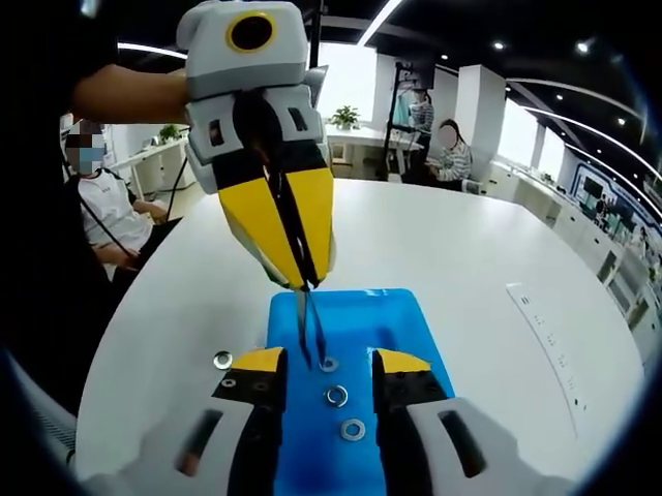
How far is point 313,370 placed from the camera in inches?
6.64

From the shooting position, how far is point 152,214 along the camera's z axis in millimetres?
699

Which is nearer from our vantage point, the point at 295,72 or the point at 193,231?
the point at 295,72

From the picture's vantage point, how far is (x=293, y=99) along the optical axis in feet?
0.364

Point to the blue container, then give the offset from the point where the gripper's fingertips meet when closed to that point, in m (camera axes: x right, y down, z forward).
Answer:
[398, 320], offset (0.059, 0.002, 0.066)

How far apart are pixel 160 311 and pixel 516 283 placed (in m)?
0.526

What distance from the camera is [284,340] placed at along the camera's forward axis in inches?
7.41

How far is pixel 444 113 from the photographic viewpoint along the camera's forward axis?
125.50 inches

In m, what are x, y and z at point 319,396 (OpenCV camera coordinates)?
(-0.010, 0.116, 0.150)

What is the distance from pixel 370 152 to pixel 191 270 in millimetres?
2560

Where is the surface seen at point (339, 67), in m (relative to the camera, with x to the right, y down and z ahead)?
(0.140, -3.353, 2.899)

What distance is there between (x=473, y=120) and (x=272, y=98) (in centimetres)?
421.7

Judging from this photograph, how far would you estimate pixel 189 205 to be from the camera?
213.6cm

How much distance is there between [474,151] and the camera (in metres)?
1.658

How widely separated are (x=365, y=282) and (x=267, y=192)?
8.10 inches

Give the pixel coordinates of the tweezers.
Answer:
(303, 327)

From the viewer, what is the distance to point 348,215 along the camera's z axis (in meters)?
0.412

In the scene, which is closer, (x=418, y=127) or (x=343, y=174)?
(x=418, y=127)

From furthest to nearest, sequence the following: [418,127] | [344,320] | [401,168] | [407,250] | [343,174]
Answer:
[343,174] > [401,168] > [418,127] > [407,250] > [344,320]
